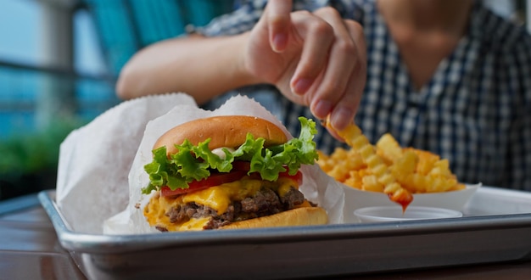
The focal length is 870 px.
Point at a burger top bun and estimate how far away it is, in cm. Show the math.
Location: (221, 132)
Edges: (155, 142), (279, 129)
Size in pixels = √((279 - 155)² + (142 - 129)²) = 125 px
Physical size ≈ 8.9 cm
Depth = focal length · physical size / size in pixels = 870 · 8.9 / 125 = 61.9 cm
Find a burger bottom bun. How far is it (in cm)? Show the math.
Location: (285, 219)
Edges: (220, 227), (326, 214)
Size in pixels = √((326 - 220)² + (227 - 214)²) = 107 px
Physical size ≈ 7.5 cm
Depth = focal length · physical size / size in pixels = 870 · 7.5 / 107 = 61.0 cm
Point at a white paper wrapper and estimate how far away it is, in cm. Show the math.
Location: (188, 113)
Edges: (131, 169), (332, 179)
Size in pixels = √((332 - 131)² + (179 - 169)²) = 201 px
Physical size ≈ 15.7 cm
Depth = focal length · physical size / size in pixels = 870 · 15.7 / 201 = 68.0 cm
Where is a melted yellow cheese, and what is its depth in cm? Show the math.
Location: (209, 199)
Edges: (147, 216), (296, 182)
Size in pixels = √((296 - 147)² + (216 - 182)²) = 153 px
Physical size ≈ 10.7 cm
Depth = focal length · physical size / size in pixels = 870 · 10.7 / 153 = 60.8 cm
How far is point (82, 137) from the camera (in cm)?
77.0
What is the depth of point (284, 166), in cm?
63.0
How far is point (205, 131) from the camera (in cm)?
61.7
